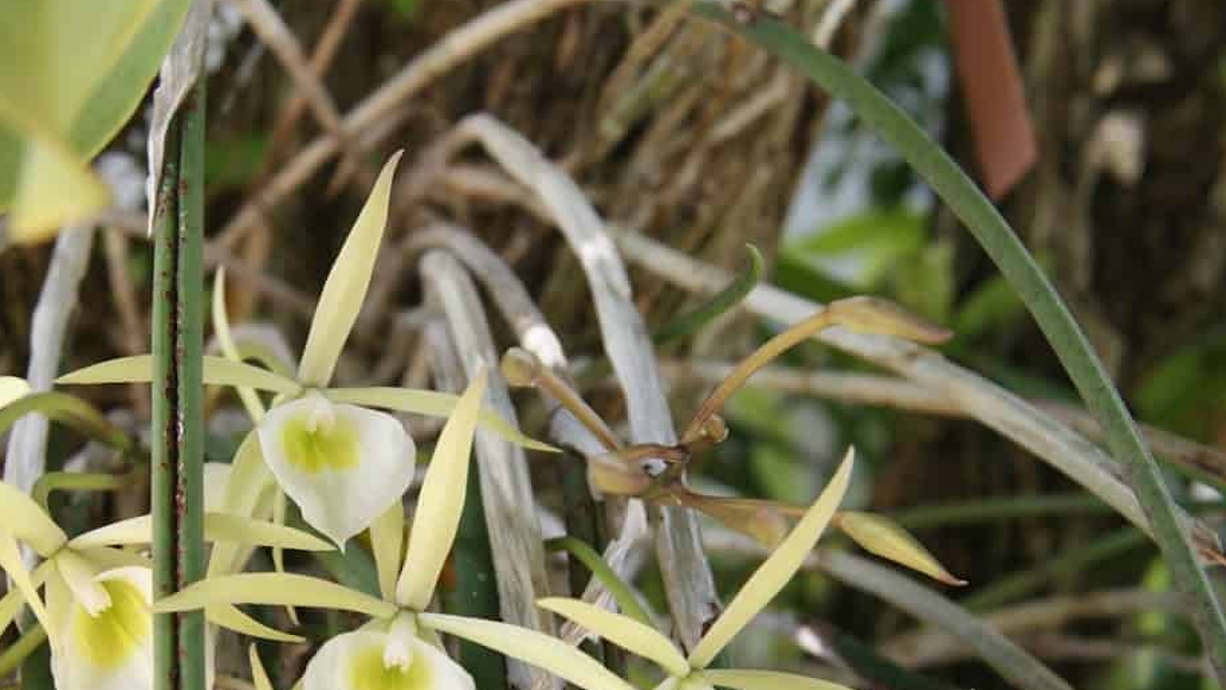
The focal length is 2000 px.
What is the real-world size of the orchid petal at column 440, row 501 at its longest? about 35 millimetres
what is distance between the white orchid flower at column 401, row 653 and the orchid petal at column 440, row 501 about 22 millimetres
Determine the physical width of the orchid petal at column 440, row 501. about 6 millimetres
